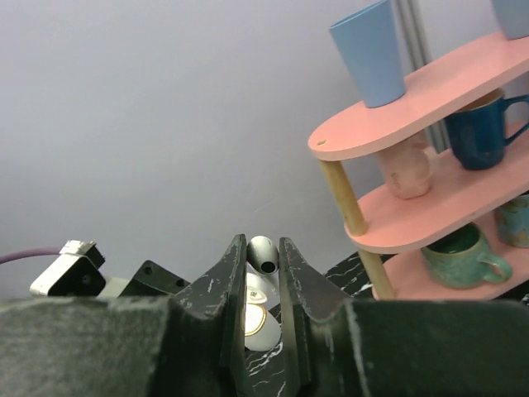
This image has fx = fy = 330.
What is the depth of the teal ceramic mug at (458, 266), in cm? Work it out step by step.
Physical size ≈ 9.7 cm
Endpoints: (436, 279), (490, 250)
Apparent size = √((490 − 436)² + (279 − 250)²) = 61 px
Distance from the camera = focal length × physical size ÷ apparent size = 330 × 9.7 ÷ 61 = 52.5 cm
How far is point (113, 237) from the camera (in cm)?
66.2
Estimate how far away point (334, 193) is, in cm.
49.0
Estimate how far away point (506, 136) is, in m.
0.48
